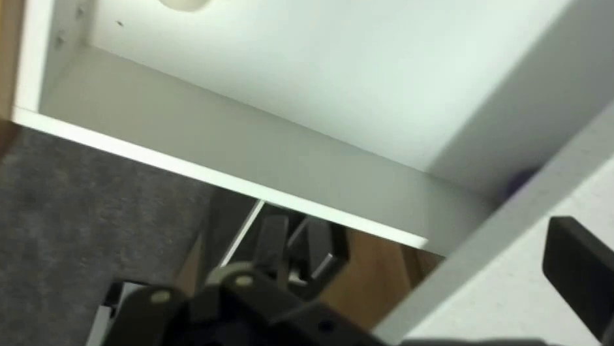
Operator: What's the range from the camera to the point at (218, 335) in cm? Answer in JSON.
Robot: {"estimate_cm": 11.4}
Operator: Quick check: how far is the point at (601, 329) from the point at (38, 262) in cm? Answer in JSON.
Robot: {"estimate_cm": 191.9}
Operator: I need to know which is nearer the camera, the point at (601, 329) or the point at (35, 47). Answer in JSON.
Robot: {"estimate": "point at (601, 329)"}
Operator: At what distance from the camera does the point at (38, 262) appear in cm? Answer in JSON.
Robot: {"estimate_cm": 172.5}
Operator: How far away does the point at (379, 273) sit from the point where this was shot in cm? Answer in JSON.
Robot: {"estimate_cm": 47.4}
